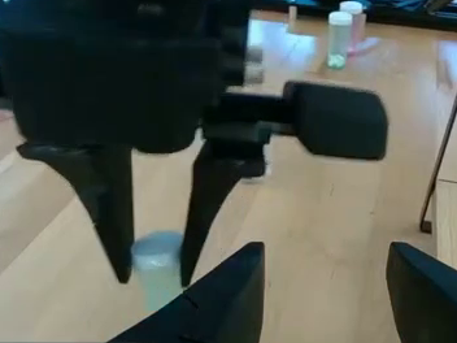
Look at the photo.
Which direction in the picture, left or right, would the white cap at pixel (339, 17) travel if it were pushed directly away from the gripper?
right
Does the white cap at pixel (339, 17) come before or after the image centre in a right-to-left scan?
before
